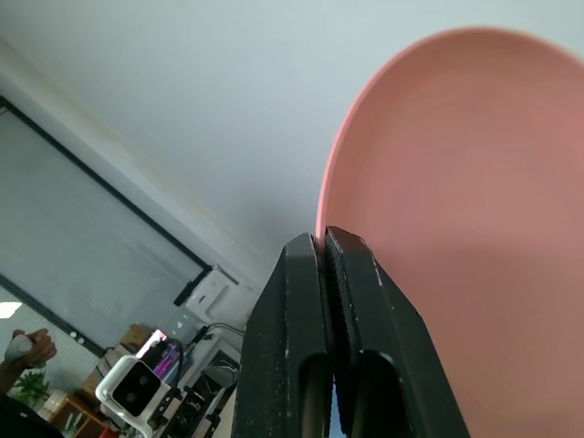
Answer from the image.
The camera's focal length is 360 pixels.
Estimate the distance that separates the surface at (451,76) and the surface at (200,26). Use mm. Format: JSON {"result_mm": 809}
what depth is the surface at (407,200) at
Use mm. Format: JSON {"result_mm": 130}
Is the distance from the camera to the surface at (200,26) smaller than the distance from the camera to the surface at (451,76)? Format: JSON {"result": false}
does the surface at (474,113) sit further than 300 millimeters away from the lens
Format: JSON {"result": false}
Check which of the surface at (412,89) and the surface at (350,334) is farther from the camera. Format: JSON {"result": "surface at (412,89)"}
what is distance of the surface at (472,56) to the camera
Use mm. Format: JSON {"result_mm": 132}
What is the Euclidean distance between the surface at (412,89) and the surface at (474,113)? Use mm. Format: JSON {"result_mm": 32}
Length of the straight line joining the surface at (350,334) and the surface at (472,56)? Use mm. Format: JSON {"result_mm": 121}
